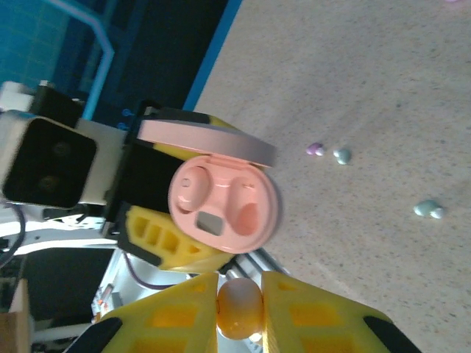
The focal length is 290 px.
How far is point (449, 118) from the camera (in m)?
0.324
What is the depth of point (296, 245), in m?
0.437
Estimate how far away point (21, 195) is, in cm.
13.2
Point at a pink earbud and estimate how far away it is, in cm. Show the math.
Location: (195, 180)
Opposite edges: (190, 211), (198, 167)
Span in pixels = sqrt((198 - 190)^2 + (211 - 167)^2) = 45 px
Real span: about 2.1 cm
Distance = focal length * real span / span in pixels = 290 * 2.1 / 45 = 13.5 cm
